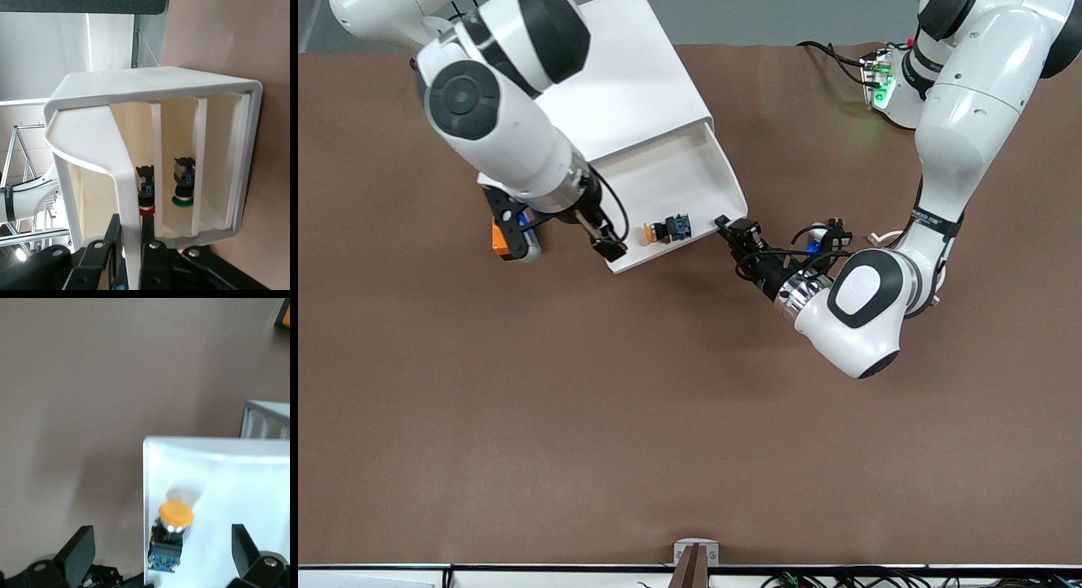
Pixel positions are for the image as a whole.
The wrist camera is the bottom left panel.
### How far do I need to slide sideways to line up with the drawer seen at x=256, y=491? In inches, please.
Right by 4 inches.

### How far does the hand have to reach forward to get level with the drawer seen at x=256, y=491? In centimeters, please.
8 centimeters.

